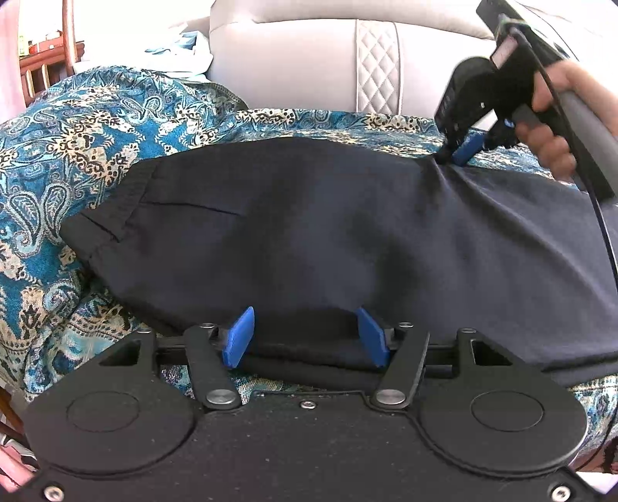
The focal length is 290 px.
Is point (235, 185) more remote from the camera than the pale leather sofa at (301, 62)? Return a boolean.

false

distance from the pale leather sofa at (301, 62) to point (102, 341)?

approx. 53.9 cm

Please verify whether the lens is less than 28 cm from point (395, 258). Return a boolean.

true

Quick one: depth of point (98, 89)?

approx. 32.0 cm

